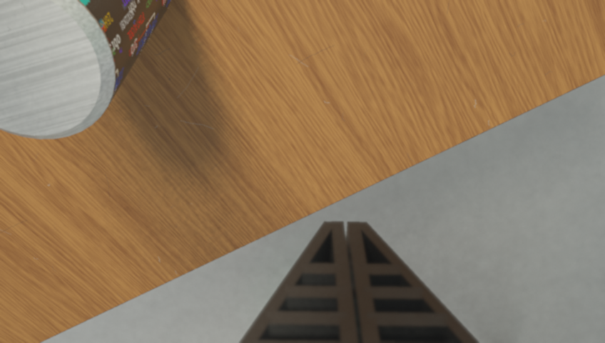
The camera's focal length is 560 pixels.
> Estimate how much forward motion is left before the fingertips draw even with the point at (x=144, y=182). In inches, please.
Roughly 8.1 in
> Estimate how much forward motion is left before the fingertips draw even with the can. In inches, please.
Roughly 3.4 in
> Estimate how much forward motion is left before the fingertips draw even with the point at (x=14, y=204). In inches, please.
Roughly 8.1 in
